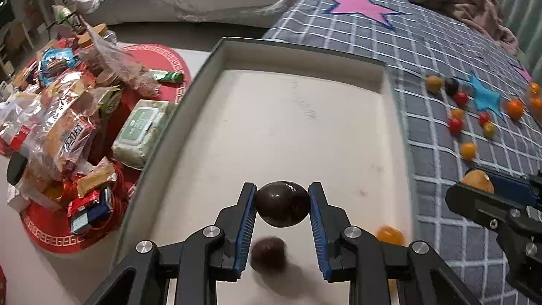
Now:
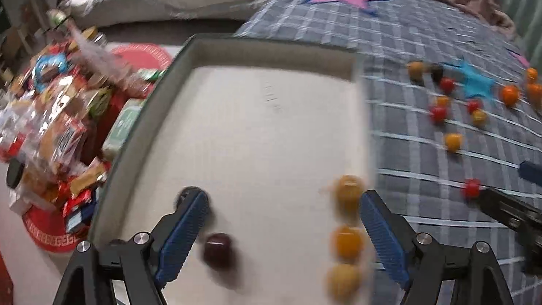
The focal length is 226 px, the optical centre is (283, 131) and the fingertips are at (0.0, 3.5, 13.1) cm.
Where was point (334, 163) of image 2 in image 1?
[369, 169]
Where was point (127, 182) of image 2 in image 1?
[160, 181]
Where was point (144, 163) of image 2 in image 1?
[176, 162]
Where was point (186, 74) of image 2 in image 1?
[216, 76]
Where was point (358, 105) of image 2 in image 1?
[390, 114]
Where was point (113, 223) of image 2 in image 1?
[144, 222]
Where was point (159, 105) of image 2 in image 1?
[191, 105]
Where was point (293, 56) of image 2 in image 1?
[323, 65]
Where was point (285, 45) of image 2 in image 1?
[316, 53]
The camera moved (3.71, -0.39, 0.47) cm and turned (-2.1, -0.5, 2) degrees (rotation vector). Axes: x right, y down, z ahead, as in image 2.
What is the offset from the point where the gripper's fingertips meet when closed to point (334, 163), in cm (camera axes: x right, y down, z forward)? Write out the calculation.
Match in image 1: (369, 169)
Lens distortion: too large to triangulate
Depth by eye ≈ 19.3 cm
Right of the camera ≈ 4.5 cm
Down from the camera ≈ 2.8 cm
From the fingertips = (right, down, depth) - fingertips = (4.5, 2.8, 19.3) - (0.0, 3.5, 13.1) = (4.5, -0.7, 6.2) cm
Between the fingers? no
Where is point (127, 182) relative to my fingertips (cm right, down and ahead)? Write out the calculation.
Match in image 1: (160, 181)
Lens distortion: too large to triangulate
Depth by eye ≈ 16.3 cm
Right of the camera ≈ -13.9 cm
Down from the camera ≈ 4.6 cm
From the fingertips = (right, down, depth) - fingertips = (-13.9, 4.6, 16.3) - (0.0, 3.5, 13.1) = (-13.9, 1.1, 3.2) cm
Between the fingers? no
